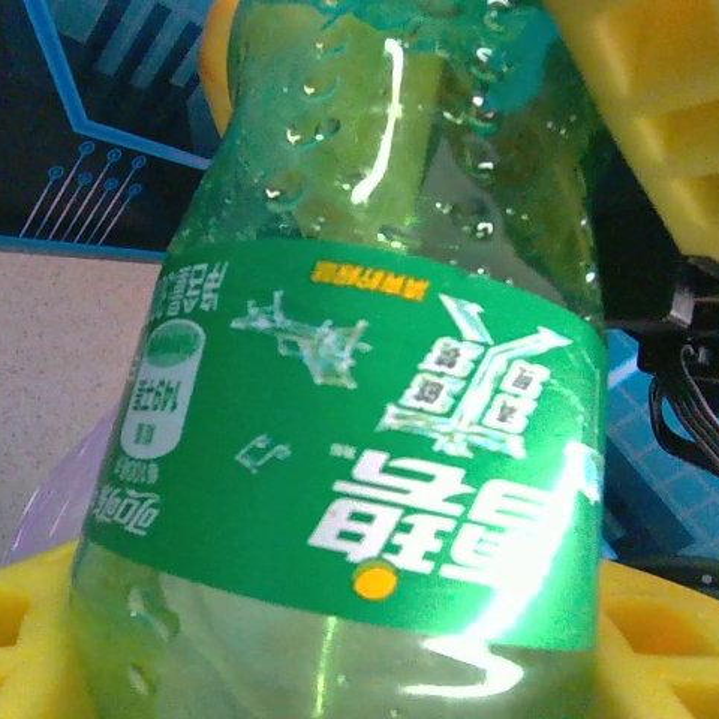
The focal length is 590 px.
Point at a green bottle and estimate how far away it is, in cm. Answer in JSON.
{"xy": [343, 525], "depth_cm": 5.6}
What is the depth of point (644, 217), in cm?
11.6
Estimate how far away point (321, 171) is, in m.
0.069
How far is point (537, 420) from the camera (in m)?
0.063
